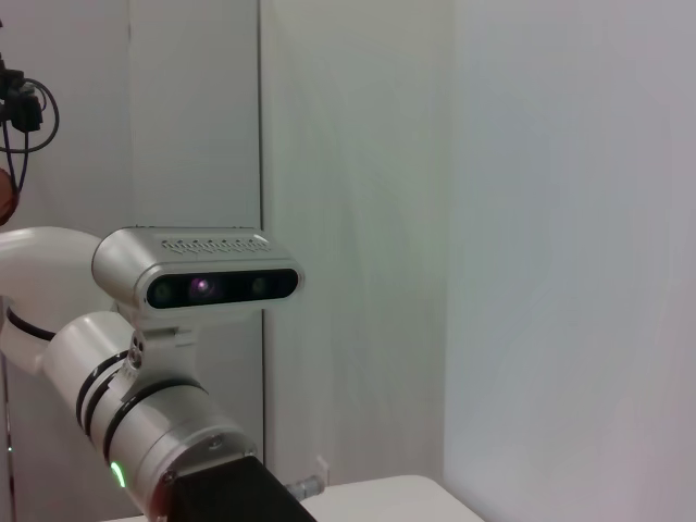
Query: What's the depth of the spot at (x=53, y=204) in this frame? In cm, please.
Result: Roughly 207.0 cm.
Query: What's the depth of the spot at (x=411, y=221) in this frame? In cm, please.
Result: Roughly 134.1 cm.
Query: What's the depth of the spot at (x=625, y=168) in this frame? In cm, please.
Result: Roughly 55.5 cm.
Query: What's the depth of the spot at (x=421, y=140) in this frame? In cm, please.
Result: Roughly 129.5 cm.
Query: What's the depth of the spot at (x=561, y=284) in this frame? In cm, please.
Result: Roughly 63.1 cm.
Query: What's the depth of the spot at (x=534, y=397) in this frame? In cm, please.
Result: Roughly 67.6 cm.
